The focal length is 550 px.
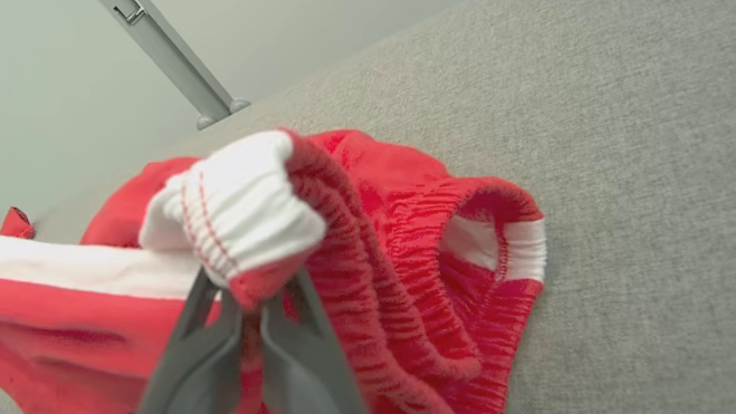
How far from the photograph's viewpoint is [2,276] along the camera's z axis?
0.139 metres

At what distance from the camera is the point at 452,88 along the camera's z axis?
29.3 centimetres

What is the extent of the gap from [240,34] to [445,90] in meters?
0.513

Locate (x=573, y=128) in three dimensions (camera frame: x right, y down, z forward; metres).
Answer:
(0.075, -0.029, 0.231)

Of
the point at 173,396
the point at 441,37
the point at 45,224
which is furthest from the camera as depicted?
the point at 45,224

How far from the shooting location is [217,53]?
2.494 feet

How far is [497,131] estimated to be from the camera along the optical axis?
9.91 inches

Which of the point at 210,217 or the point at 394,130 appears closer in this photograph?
the point at 210,217

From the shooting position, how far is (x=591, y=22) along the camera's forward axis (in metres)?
0.274

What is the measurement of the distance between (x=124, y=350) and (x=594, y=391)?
0.125 meters

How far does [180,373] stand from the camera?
0.226 ft

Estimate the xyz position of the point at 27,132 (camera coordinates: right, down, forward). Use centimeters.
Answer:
(-63.0, -14.2, 92.5)

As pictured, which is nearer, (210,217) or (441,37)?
(210,217)

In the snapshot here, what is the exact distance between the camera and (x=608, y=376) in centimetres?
16.5

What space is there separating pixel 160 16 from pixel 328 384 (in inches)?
30.13

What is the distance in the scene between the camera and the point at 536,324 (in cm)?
18.4

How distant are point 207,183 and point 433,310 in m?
0.087
